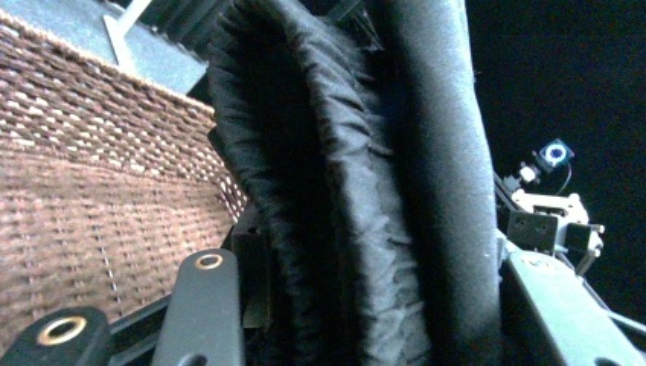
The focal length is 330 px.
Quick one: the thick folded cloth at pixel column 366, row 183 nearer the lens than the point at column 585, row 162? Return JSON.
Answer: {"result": true}
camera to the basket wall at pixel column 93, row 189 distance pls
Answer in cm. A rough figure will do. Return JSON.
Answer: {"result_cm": 32}
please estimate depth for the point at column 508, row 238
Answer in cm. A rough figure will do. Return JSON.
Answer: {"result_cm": 29}
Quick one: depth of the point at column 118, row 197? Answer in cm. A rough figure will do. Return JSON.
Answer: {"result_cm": 34}
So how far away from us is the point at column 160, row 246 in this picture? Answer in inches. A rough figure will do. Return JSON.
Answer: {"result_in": 13}
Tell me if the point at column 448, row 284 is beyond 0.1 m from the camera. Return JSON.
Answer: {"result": false}
